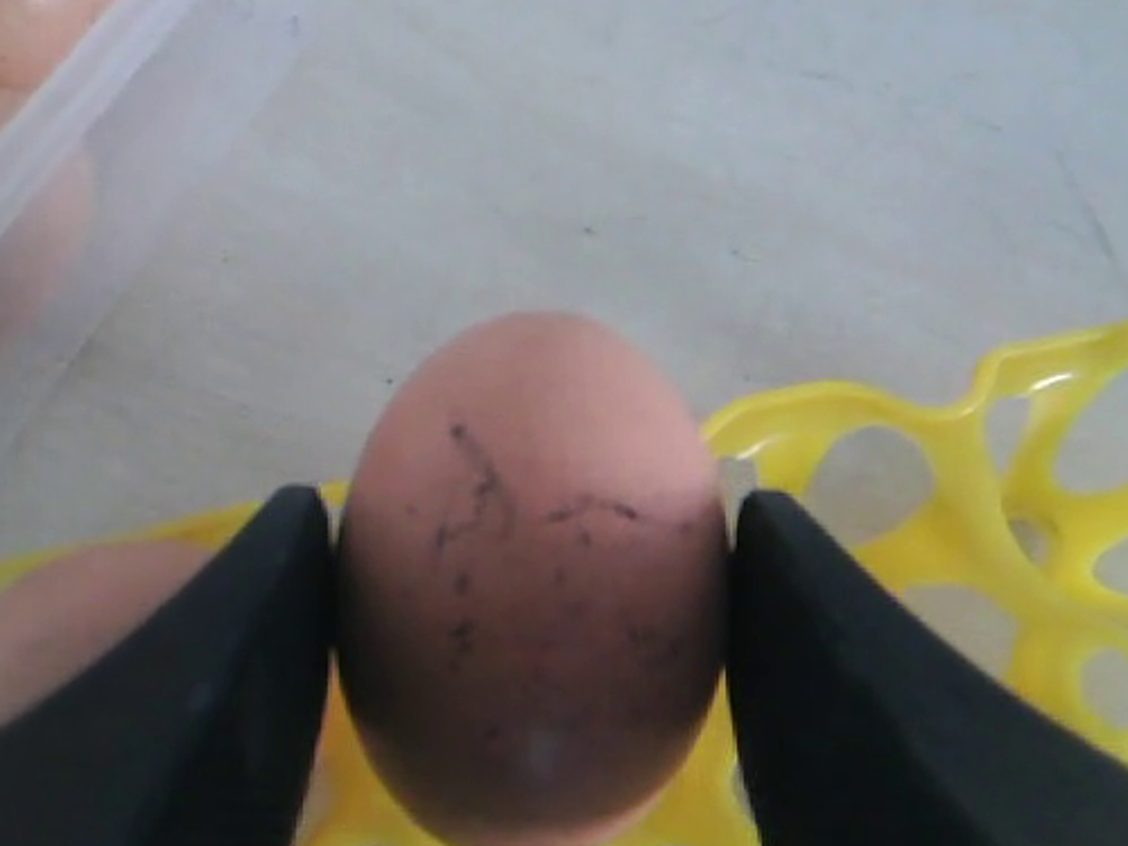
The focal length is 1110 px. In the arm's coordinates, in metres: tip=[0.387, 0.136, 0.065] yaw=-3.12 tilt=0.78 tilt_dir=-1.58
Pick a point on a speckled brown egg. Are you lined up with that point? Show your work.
Speckled brown egg: pixel (532, 593)
Going straight down, the gripper lands at: (532, 566)
Error right in the image ≈ -0.001 m
Error up in the image ≈ -0.006 m
Image right, in the arm's axes = (cos(yaw), sin(yaw)) = (cos(-3.12), sin(-3.12)) = (-1.000, -0.022)
Image up, in the arm's axes = (-sin(yaw), cos(yaw)) = (0.022, -1.000)
Move = error right × image right + error up × image up = -0.001 × (-1.000, -0.022) + (-0.006) × (0.022, -1.000) = (0.001, 0.006) m
Target = tip + move = (0.387, 0.136) + (0.001, 0.006) = (0.388, 0.142) m
Length of the move = √(0.001² + 0.006²) = 0.006 m
Lined up (within 0.02 m)? 0.006 < 0.02, so yes
